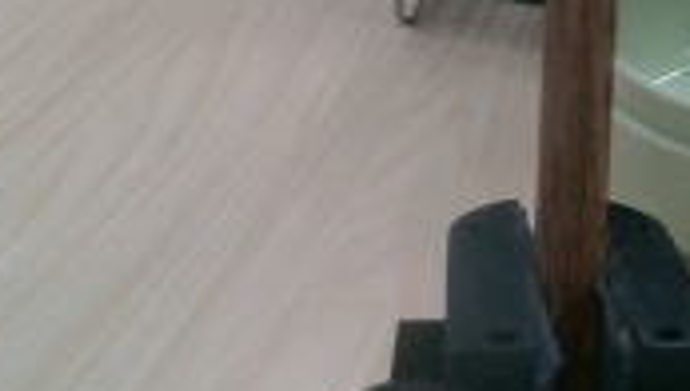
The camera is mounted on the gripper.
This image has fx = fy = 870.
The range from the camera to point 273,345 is 0.283 m.
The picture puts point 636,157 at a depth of 0.268 m.
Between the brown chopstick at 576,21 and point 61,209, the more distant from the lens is point 61,209.
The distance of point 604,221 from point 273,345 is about 0.207 m.
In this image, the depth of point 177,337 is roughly 0.287 m.
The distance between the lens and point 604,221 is 0.088 m.
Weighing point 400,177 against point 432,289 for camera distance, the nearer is point 432,289.
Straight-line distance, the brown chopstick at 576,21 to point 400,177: 0.263 m.
